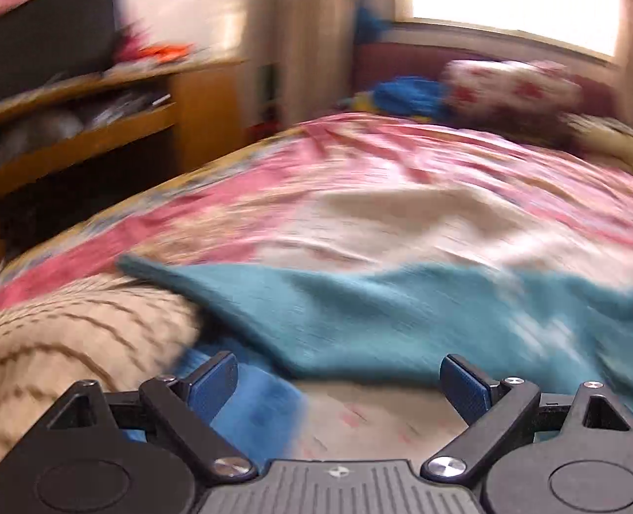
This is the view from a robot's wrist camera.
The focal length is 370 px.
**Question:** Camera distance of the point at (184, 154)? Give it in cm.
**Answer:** 110.8 cm

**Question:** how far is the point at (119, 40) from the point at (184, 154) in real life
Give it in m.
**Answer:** 0.569 m

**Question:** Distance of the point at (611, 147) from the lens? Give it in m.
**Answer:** 1.128 m

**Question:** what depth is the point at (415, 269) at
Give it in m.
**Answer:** 0.321 m

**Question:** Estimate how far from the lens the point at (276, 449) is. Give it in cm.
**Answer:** 18.2 cm

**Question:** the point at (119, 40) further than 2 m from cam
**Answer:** nope

